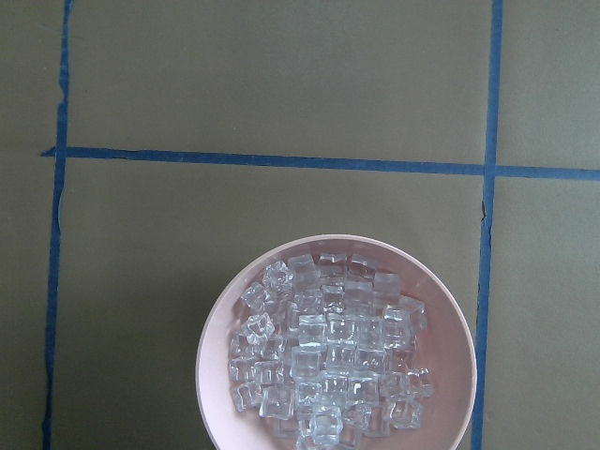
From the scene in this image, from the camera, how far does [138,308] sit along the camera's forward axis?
41.0 centimetres

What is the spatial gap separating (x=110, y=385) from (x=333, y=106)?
1.108 ft

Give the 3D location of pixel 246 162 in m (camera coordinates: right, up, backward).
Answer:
(-0.052, 0.057, -0.408)

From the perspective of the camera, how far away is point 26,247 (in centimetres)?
41.0

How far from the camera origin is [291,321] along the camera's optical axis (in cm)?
35.6

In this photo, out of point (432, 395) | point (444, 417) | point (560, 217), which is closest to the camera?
point (444, 417)

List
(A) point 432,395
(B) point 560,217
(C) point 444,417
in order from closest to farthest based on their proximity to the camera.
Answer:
(C) point 444,417 < (A) point 432,395 < (B) point 560,217

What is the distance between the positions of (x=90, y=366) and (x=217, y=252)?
16.1 cm

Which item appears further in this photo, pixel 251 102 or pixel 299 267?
pixel 251 102

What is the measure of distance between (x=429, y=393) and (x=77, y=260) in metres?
0.338

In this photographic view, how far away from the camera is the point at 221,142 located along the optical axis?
40.8 cm

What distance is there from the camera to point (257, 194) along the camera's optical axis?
0.408 meters

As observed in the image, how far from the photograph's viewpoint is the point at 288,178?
40.8 centimetres

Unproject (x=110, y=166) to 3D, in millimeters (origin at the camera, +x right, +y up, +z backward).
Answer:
(-180, 54, -409)

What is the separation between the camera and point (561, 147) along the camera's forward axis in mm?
404

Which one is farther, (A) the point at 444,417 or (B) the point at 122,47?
(B) the point at 122,47

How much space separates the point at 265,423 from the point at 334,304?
0.375 ft

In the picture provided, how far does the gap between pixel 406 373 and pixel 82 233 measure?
0.319 metres

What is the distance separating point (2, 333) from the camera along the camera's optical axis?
41.1cm

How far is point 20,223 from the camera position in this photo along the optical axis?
16.14 inches

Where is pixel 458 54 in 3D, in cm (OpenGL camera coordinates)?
(14.7, 15.8, -40.5)

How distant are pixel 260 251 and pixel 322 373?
4.88 inches

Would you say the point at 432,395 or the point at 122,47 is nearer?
the point at 432,395
